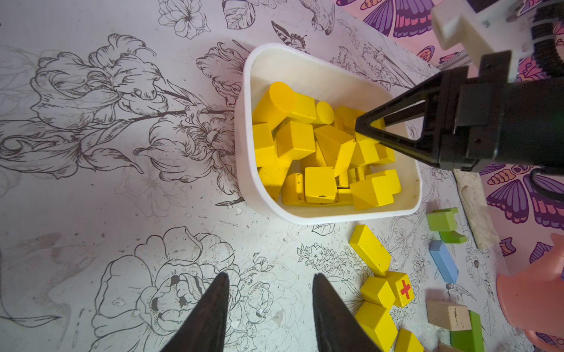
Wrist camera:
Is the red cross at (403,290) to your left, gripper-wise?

no

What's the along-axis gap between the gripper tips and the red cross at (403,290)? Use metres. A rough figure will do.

Approx. 0.09 m.

